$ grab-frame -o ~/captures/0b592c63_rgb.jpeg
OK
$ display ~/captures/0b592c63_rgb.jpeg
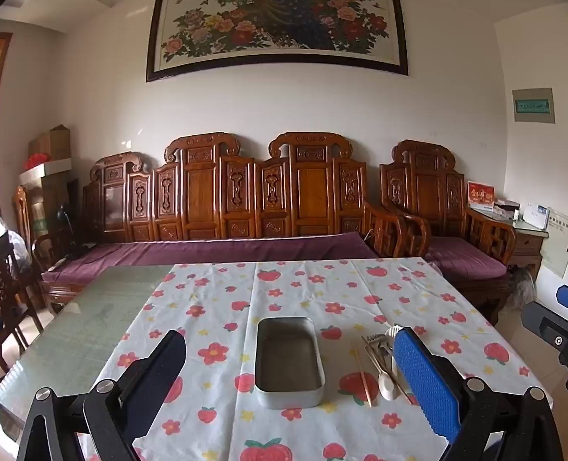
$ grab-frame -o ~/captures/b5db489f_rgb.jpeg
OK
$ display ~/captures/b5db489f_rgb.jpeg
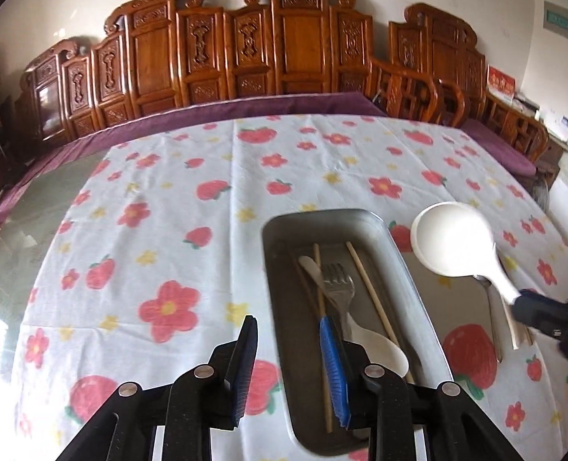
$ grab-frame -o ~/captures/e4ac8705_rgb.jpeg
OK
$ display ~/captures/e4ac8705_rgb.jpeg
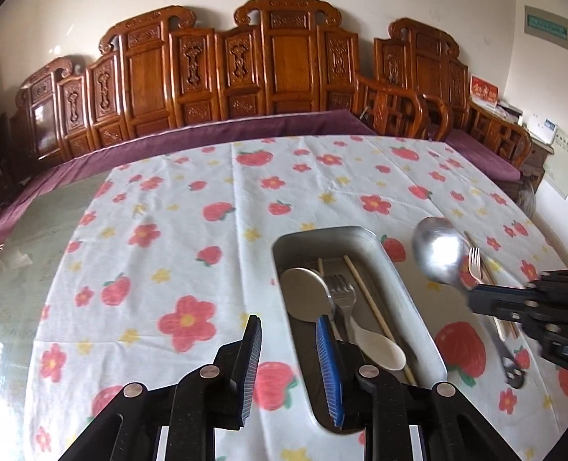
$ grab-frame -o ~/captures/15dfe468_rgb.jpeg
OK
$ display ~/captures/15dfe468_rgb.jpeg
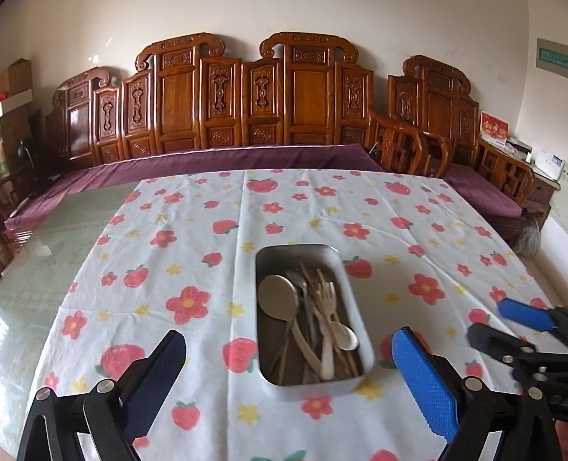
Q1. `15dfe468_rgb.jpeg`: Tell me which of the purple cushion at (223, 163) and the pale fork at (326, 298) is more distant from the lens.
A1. the purple cushion

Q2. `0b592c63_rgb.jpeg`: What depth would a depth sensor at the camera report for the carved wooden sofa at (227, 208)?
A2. 159.6 centimeters

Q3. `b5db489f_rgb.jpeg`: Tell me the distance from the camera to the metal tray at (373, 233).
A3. 25.8 centimeters

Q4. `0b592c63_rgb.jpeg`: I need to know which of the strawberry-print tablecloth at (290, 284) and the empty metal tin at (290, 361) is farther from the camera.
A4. the strawberry-print tablecloth

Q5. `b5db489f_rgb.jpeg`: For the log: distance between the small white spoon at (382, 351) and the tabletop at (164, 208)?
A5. 33.4 centimeters

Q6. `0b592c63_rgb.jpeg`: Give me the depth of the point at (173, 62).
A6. 139.5 centimeters

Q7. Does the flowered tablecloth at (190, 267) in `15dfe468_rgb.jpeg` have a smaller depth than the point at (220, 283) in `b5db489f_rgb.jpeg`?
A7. nope

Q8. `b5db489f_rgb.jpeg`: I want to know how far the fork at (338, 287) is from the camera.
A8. 24.2 centimeters

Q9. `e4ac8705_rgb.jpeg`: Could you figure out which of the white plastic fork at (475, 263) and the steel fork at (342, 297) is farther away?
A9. the white plastic fork

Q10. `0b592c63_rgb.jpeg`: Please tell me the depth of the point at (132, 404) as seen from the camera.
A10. 5.8 centimeters

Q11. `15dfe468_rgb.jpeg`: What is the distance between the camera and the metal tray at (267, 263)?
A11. 38.1 centimeters

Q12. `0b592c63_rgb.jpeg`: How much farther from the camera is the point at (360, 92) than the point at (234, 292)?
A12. 72.4 centimeters

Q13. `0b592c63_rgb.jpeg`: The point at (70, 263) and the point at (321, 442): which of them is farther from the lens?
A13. the point at (70, 263)

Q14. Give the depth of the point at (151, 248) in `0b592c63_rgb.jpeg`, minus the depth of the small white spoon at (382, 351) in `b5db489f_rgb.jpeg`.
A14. 126.4 centimeters

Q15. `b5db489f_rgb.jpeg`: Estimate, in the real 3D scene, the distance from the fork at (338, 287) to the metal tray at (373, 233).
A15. 6.9 centimeters

